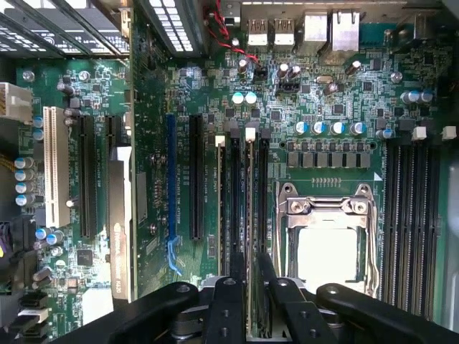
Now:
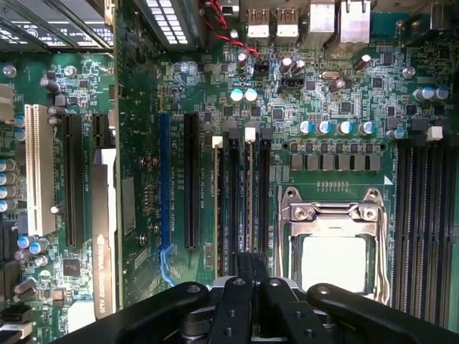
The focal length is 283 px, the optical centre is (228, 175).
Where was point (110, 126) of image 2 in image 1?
[126, 126]
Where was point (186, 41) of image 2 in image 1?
[191, 49]
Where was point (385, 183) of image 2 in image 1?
[375, 179]
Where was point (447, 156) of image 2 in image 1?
[432, 154]
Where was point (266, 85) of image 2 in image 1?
[265, 89]
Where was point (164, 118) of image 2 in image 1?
[171, 119]
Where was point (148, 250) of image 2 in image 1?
[157, 239]
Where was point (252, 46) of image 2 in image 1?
[252, 52]
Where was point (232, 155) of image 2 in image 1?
[233, 154]
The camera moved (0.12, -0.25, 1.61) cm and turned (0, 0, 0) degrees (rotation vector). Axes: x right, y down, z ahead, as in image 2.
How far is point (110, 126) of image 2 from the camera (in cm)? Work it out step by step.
Match in image 1: (126, 126)
Lens distortion: small
With the camera's turn undone = (126, 126) rotated by (0, 0, 0) degrees = (126, 126)
Disparity in x = 126 - 110 = 16 px
Pixels from centre = 126 - 228 = -102 px
Depth = (focal length * move right - pixels from centre * move ahead) / disparity = (283 * 0.12 - (-102) * 1.61) / 16 = (33.96 - (-164.22)) / 16 = 198.18 / 16 = 12.4 cm
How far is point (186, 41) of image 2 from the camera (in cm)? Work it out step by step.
Match in image 1: (191, 49)
Lens distortion: small
With the camera's turn undone = (191, 49) rotated by (0, 0, 0) degrees = (191, 49)
Disparity in y = 49 - 41 = 8 px, too small to triangulate
Estimated depth ≈ 17.4 cm
